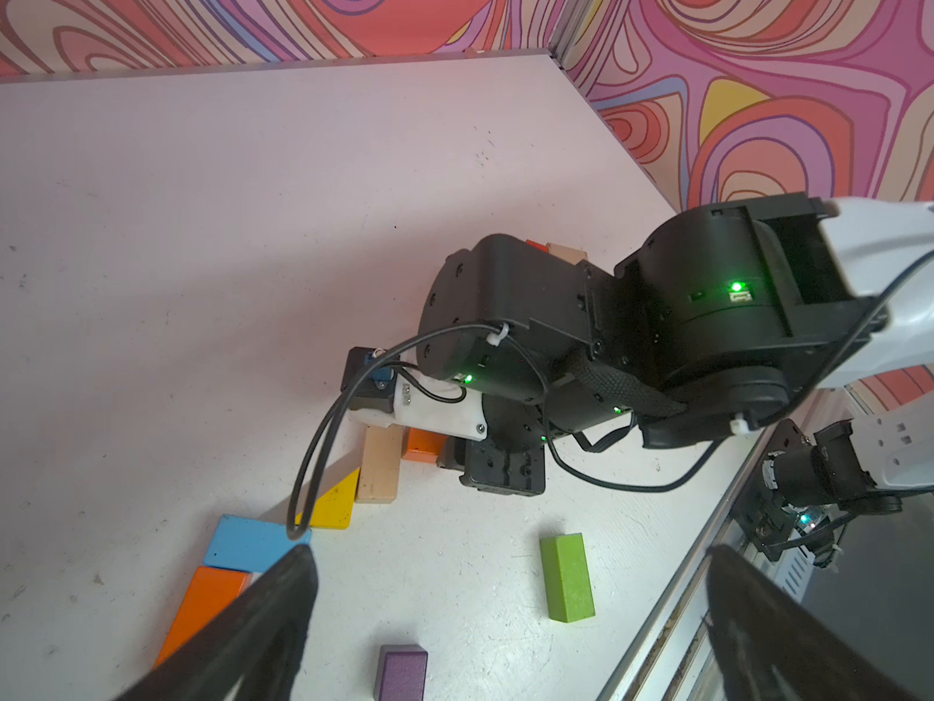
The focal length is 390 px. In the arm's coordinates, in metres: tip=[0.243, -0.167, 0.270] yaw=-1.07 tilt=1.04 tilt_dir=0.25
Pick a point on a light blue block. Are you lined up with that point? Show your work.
Light blue block: at (248, 544)
Going straight down, the gripper lands at: (374, 579)
Gap right in the image: about -0.087 m
Gap up in the image: about 0.019 m
Image right, in the arm's axes = (cos(yaw), sin(yaw)) = (cos(-1.07), sin(-1.07)) = (0.480, -0.877)
Image up, in the arm's axes = (-sin(yaw), cos(yaw)) = (0.877, 0.480)
Move = gap right * image right + gap up * image up = -0.087 * (0.480, -0.877) + 0.019 * (0.877, 0.480) = (-0.025, 0.085) m
New position = tip + move = (0.243, -0.167) + (-0.025, 0.085) = (0.218, -0.082) m
Length of the move = sqrt((-0.025)^2 + 0.085^2) = 0.089 m
Lined up (within 0.02 m)? 0.089 >= 0.02, so no
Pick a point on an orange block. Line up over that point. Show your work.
Orange block: at (218, 587)
Going straight down, the gripper lands at: (374, 579)
Gap right in the image: about -0.097 m
Gap up in the image: about -0.005 m
Image right, in the arm's axes = (cos(yaw), sin(yaw)) = (cos(-1.07), sin(-1.07)) = (0.480, -0.877)
Image up, in the arm's axes = (-sin(yaw), cos(yaw)) = (0.877, 0.480)
Move = gap right * image right + gap up * image up = -0.097 * (0.480, -0.877) + (-0.005) * (0.877, 0.480) = (-0.051, 0.083) m
New position = tip + move = (0.243, -0.167) + (-0.051, 0.083) = (0.192, -0.084) m
Length of the move = sqrt((-0.051)^2 + 0.083^2) = 0.097 m
Lined up already (within 0.02 m)? 0.097 >= 0.02, so no
